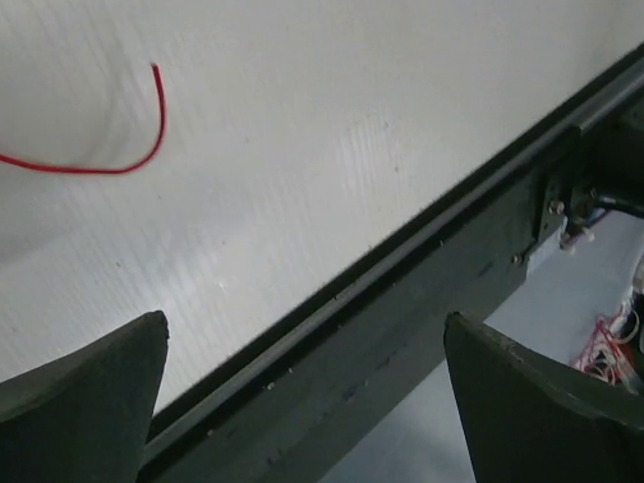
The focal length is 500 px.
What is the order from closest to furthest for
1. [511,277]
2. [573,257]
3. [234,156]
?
[234,156], [511,277], [573,257]

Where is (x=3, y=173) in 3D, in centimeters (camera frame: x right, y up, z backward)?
(-9.4, 2.0, -14.6)

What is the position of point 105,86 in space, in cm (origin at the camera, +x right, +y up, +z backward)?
(-6.8, 4.8, -15.6)

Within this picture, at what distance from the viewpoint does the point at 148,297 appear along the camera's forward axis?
200mm

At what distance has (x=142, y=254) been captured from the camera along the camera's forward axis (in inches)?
7.48

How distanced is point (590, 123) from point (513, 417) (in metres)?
0.398

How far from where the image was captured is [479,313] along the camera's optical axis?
0.433 metres

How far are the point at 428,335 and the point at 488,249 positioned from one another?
8.1cm

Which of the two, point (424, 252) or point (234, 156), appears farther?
point (424, 252)

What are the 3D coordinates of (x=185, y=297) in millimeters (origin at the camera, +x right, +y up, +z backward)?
(-58, -24, -213)

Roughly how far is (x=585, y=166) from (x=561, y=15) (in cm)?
15.7

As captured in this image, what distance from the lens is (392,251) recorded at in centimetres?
31.1

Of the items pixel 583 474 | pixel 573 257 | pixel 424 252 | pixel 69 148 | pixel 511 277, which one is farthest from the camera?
pixel 573 257

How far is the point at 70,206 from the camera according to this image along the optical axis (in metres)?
0.164

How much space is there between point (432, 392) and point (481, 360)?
349 millimetres

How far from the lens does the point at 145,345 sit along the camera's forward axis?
0.126 meters

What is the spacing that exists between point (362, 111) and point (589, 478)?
194mm

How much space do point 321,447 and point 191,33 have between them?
279 millimetres

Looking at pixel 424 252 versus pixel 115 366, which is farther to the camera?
pixel 424 252

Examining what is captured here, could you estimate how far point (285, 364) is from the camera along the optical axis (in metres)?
0.282

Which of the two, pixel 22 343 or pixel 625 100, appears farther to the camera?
pixel 625 100

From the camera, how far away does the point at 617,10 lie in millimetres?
377

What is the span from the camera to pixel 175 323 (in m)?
0.215
